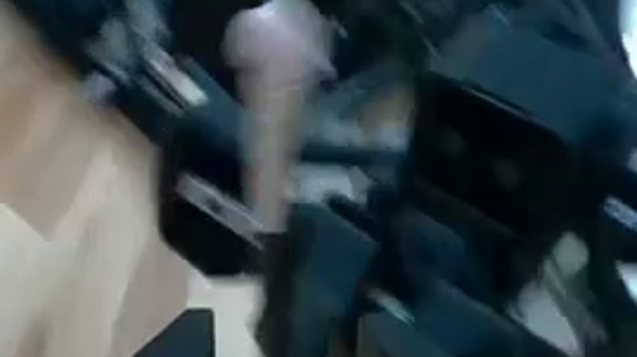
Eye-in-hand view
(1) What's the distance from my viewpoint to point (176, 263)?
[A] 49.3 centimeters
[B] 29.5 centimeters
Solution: A
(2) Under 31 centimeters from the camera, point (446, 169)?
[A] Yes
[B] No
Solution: A
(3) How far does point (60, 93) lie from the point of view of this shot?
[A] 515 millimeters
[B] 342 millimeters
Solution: A
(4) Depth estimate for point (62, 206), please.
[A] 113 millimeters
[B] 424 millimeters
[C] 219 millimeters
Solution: B
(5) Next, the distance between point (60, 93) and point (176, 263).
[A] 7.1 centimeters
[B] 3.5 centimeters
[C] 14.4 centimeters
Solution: C
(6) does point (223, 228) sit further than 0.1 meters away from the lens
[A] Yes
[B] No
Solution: A
